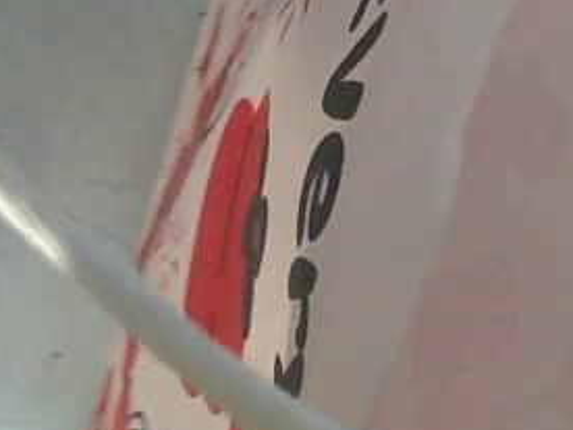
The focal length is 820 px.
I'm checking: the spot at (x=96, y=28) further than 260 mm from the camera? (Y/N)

Y

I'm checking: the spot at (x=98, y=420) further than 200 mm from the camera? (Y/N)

Y

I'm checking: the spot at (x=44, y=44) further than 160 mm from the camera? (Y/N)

Y

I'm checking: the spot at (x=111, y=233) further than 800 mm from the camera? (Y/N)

N

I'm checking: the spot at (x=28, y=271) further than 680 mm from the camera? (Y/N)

N

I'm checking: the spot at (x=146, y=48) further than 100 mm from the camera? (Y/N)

Y

